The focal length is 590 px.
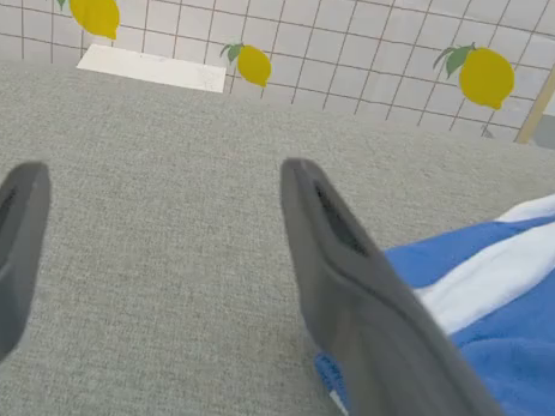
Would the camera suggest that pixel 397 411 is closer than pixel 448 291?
Yes

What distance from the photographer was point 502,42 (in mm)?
881

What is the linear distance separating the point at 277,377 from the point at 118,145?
15.4cm

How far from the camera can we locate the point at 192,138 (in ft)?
1.10

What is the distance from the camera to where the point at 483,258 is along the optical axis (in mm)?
258

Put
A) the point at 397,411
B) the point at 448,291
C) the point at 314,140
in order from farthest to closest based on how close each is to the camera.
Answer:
the point at 314,140, the point at 448,291, the point at 397,411

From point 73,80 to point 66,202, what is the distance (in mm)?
136

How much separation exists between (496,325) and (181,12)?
71.6cm

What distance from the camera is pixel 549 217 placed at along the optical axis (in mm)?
311

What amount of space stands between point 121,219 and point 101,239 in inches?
0.61

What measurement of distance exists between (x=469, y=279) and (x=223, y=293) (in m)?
0.09

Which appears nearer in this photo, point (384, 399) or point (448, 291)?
point (384, 399)

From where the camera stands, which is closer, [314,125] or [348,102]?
[314,125]

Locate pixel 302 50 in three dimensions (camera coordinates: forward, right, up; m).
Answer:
(0.881, 0.038, 0.236)

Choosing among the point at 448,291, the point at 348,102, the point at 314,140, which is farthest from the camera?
the point at 348,102

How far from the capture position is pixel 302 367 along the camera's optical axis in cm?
22.9

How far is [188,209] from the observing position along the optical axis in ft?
0.93

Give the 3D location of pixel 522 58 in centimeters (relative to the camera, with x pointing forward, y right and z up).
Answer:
(89.6, 34.0, 21.6)

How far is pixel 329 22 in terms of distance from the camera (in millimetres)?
855

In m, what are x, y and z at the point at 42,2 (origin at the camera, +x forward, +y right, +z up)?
(0.818, -0.355, 0.315)

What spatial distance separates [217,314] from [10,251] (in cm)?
16.1

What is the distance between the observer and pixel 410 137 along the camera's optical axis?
403mm

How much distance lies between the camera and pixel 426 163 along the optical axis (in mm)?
374
